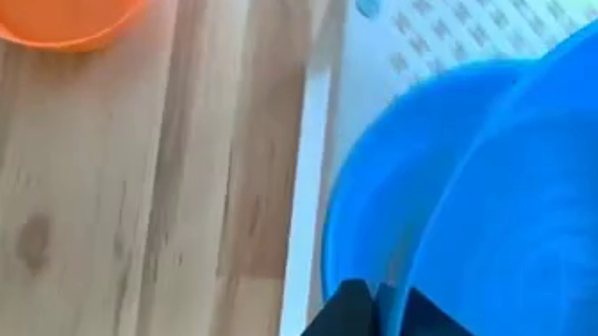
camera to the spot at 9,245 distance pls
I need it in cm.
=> 34.0
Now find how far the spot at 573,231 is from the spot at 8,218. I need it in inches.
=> 12.3
